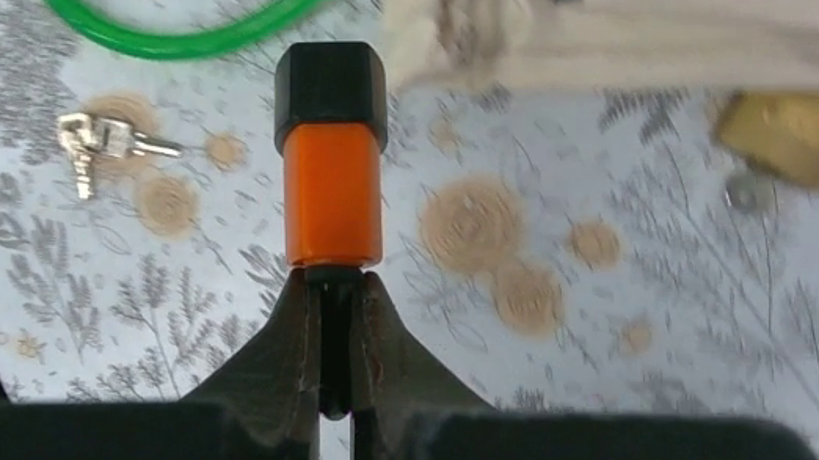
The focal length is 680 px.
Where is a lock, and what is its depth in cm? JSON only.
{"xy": [788, 129], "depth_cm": 27.9}
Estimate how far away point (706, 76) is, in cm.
27.4
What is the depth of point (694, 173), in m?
0.298
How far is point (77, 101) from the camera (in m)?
0.325
